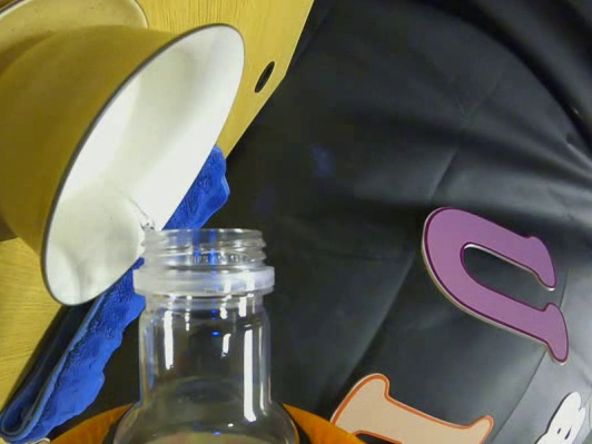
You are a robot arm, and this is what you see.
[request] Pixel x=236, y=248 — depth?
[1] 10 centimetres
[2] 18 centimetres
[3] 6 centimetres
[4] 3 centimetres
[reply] 1
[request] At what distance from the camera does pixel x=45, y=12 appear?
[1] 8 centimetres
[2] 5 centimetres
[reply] 1
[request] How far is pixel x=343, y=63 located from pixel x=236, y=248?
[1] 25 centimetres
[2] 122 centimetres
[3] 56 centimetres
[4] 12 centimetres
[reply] 3
